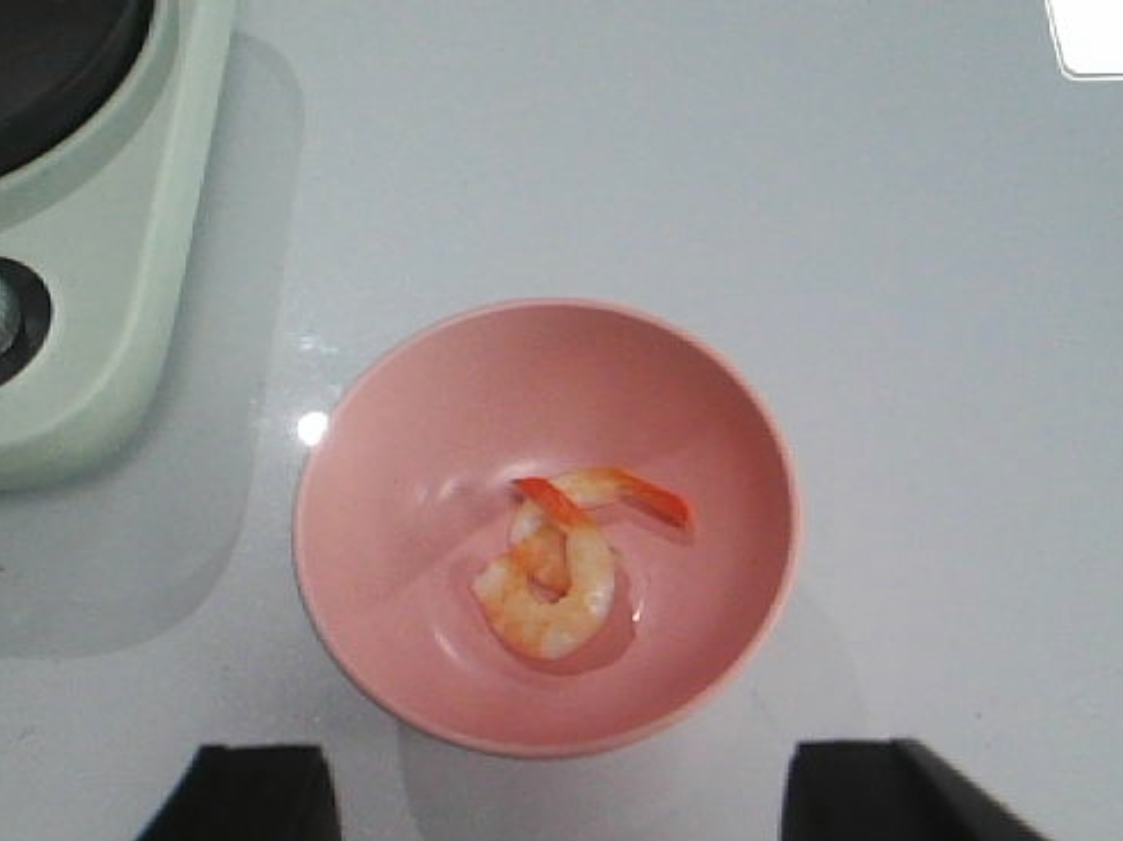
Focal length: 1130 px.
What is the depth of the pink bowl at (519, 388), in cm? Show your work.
Actual span ≈ 13.3 cm
Edge pixels: (373, 698), (717, 355)
Span in the image = √((717 - 373)² + (698 - 355)²) = 486 px
Depth = focal length × actual span / span in the image = 1130 × 13.3 / 486 = 30.9 cm
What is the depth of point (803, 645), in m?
0.343
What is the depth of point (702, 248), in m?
0.410
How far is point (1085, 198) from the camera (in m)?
0.410
